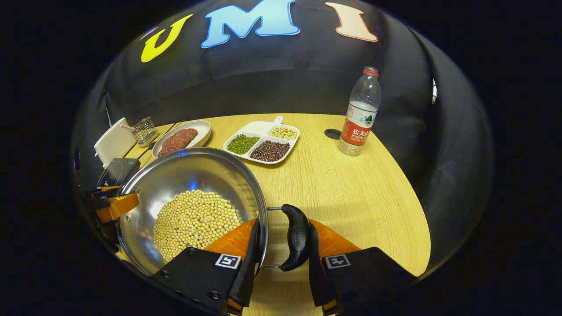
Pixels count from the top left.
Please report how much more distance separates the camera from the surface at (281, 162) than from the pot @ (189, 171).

7.6 cm

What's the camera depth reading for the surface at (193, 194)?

21.9 cm

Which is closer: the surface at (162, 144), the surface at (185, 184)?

the surface at (185, 184)

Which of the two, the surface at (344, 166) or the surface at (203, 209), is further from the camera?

the surface at (344, 166)

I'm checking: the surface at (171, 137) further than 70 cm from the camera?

nope

